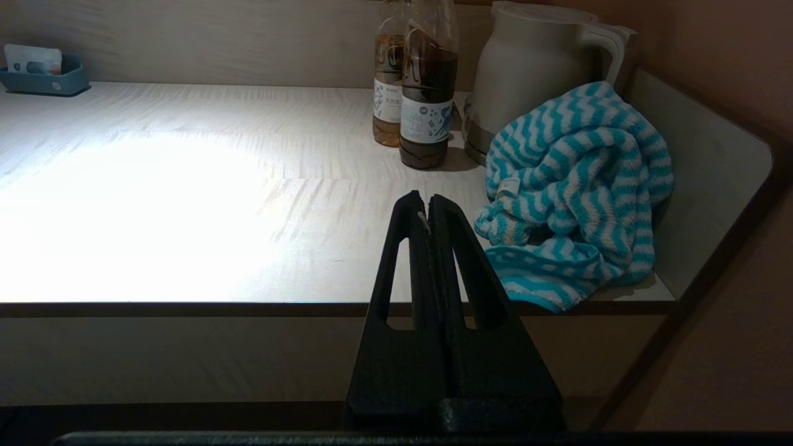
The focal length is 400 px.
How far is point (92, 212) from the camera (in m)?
0.426
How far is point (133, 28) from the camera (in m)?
0.678
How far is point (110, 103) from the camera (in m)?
0.655
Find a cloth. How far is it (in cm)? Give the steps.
Pixel: (579, 163)
Opposite edges: (489, 240), (668, 155)
Size in pixels = √((668 − 489)² + (240 − 155)²) = 198 px
Real size ≈ 17.6 cm
Depth = focal length × real size / size in pixels = 400 × 17.6 / 198 = 35.6 cm
